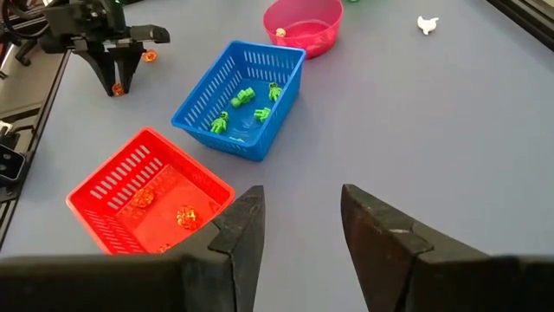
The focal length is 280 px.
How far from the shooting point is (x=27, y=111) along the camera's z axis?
1.585ft

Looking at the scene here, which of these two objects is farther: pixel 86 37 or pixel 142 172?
pixel 86 37

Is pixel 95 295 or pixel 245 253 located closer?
pixel 95 295

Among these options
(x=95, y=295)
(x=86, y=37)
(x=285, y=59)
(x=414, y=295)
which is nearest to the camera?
(x=95, y=295)

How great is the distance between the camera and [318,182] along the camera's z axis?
308 millimetres

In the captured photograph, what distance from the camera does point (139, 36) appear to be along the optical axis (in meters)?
0.408

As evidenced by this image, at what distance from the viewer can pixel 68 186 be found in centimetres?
37.3

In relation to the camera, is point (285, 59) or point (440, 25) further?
point (440, 25)

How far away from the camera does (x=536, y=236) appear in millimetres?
241

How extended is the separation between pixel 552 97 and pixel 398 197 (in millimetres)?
214

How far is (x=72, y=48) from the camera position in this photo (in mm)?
427

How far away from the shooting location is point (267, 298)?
0.834 ft

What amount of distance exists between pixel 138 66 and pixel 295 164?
1.182ft

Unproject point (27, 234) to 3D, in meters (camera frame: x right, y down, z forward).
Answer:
(-0.305, 0.097, 0.344)

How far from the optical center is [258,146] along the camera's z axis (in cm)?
29.4

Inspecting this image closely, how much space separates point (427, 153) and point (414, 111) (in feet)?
0.199

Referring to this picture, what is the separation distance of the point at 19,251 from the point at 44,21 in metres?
0.559

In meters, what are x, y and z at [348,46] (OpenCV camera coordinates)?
(0.110, -0.164, 0.420)

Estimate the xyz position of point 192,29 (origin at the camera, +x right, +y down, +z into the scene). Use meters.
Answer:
(-0.156, -0.239, 0.531)

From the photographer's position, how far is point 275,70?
38.4cm

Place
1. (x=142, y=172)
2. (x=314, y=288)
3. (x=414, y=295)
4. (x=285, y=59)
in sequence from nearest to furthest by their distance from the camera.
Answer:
(x=414, y=295) → (x=314, y=288) → (x=142, y=172) → (x=285, y=59)

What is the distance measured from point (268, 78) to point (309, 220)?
0.698 feet

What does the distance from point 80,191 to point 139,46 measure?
252mm
